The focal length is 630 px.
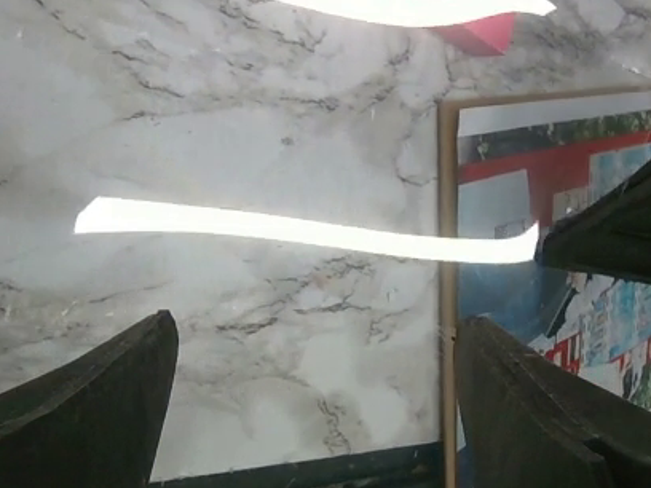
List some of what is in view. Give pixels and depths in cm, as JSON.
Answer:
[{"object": "sheet", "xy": [150, 102], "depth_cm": 23.0}]

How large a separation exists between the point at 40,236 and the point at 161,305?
5.3cm

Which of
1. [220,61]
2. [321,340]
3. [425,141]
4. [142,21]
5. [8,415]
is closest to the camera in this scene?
[8,415]

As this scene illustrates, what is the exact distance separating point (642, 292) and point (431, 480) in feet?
0.846

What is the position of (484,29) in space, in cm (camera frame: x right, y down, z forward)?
(7.9, -10.7, 30.9)

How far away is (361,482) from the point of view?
338mm

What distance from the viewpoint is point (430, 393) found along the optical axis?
14.26 inches

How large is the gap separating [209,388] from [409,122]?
16.0 centimetres

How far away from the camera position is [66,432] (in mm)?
88

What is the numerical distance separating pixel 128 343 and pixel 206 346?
144 millimetres

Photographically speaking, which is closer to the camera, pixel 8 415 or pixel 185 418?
pixel 8 415

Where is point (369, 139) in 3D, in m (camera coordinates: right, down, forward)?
(0.021, -0.050, 0.299)

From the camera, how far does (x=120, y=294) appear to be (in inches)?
9.27

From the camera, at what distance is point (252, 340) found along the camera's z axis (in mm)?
277

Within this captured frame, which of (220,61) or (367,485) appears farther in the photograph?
(367,485)

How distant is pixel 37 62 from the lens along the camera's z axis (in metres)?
0.204

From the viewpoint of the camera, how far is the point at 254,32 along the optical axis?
0.251m

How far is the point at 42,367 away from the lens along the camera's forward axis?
22.2 cm
